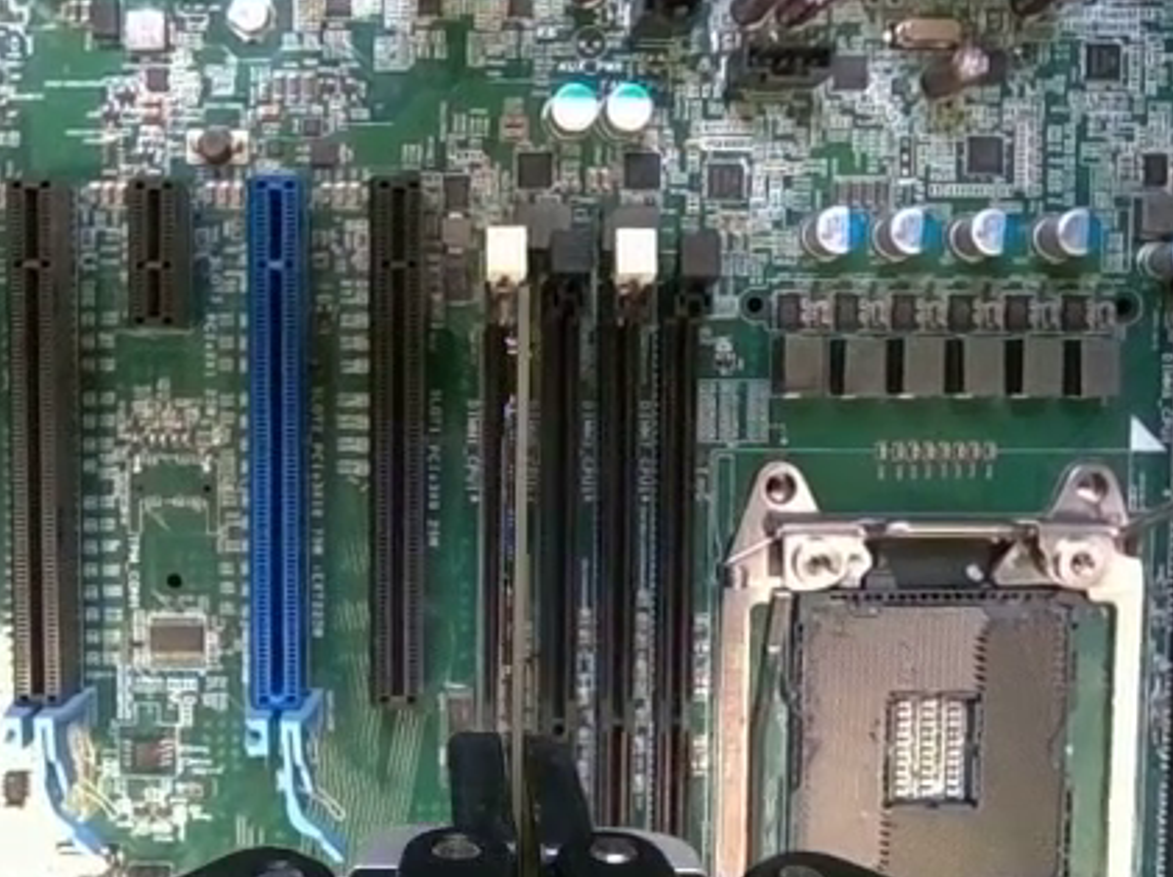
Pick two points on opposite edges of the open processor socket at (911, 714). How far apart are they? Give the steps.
Real span: about 7.7 cm
Endpoints: (717, 714), (1140, 714)
Span in the image = 1140 - 717 = 423 px
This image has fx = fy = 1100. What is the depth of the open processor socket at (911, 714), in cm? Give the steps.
Depth = focal length * real span / span in the image = 1100 * 7.7 / 423 = 20.0 cm
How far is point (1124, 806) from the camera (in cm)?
19.6
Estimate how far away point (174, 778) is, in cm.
19.7
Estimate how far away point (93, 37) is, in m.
0.191
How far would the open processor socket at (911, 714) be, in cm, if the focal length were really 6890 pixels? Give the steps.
Depth = focal length * real span / span in the image = 6890 * 7.7 / 423 = 125.4 cm
